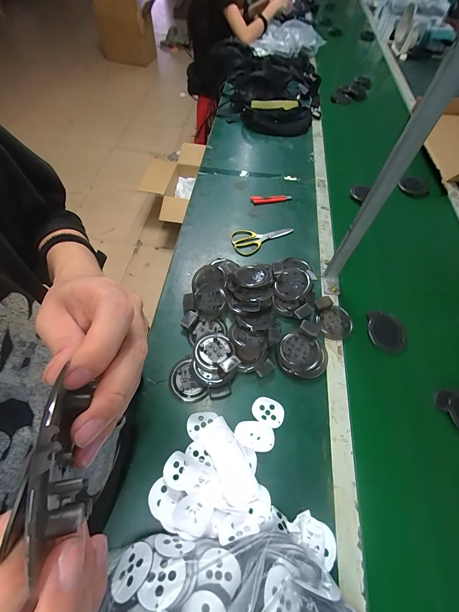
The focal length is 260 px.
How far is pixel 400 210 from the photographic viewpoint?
84.0 cm

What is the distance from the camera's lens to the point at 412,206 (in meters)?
0.830

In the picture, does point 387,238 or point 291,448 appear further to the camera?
point 387,238

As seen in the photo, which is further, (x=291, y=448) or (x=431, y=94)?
(x=291, y=448)

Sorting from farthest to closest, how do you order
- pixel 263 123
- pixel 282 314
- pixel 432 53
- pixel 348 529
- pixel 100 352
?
pixel 432 53, pixel 263 123, pixel 282 314, pixel 348 529, pixel 100 352

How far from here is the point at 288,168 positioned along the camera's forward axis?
0.906m

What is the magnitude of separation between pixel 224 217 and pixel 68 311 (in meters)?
0.683

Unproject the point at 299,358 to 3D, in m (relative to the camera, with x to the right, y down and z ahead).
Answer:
(0.147, 0.110, 0.543)

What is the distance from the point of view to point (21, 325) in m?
0.210

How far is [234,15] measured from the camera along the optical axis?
1.238 metres

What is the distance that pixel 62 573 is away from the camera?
87mm

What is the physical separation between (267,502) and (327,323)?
1.234 ft

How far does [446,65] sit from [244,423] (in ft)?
2.010

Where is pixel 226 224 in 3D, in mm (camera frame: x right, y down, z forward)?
(-9, -240, 765)

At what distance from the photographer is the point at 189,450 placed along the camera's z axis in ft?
1.508

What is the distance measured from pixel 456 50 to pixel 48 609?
0.580 metres

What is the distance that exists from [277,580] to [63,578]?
40.4 cm

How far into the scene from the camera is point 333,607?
12.79 inches

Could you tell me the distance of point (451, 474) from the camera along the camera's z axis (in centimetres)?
55.8

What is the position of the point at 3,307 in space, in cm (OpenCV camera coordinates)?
(-17.1, 0.1, 19.6)

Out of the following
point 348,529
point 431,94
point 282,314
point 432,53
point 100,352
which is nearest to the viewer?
point 100,352

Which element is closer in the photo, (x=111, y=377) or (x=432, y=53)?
(x=111, y=377)

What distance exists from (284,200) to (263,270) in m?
0.308
